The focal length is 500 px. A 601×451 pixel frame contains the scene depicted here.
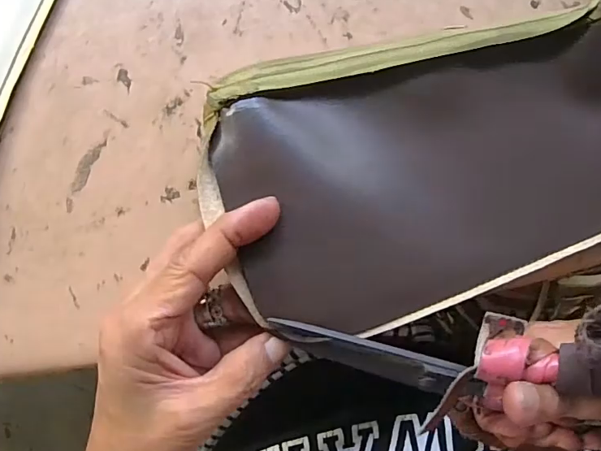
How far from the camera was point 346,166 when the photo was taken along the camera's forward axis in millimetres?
194

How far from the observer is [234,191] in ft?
0.625

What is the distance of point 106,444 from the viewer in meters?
0.172

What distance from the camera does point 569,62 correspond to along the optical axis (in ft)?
0.680

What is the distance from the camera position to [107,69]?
0.223 metres

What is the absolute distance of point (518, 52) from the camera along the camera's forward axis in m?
0.206

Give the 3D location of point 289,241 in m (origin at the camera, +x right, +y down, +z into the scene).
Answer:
(-0.004, 0.006, 0.189)

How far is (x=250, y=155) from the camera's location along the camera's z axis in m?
0.190

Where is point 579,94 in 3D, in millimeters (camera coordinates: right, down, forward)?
(134, -64, 207)

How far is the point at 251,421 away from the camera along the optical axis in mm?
326

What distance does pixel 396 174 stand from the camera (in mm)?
198

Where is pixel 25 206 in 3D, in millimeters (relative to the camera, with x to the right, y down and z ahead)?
(-138, -10, 224)
